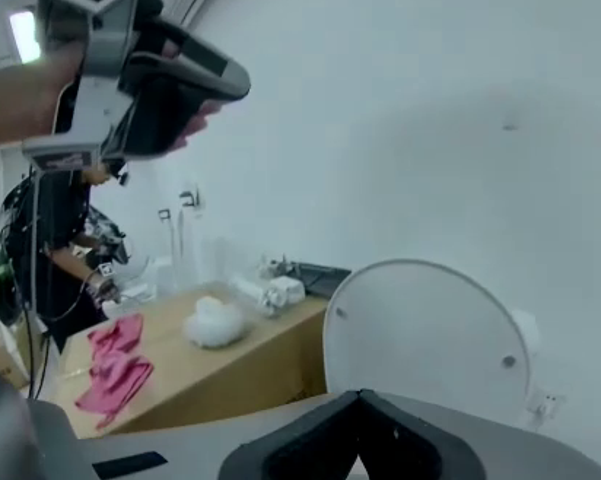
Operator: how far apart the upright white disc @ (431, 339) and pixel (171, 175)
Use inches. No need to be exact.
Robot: 95
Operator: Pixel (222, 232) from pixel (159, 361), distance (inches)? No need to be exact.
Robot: 36
